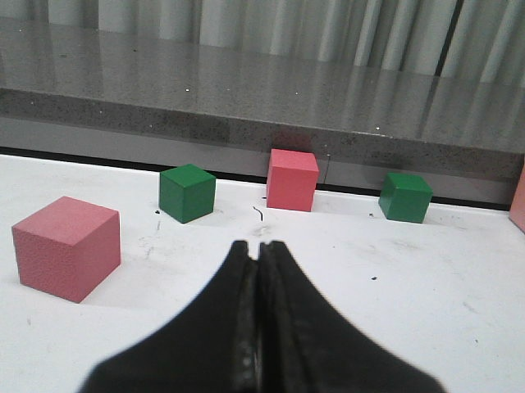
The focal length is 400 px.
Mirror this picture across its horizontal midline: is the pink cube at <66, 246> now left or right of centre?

left

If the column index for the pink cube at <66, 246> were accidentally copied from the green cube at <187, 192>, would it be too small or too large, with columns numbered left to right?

too large

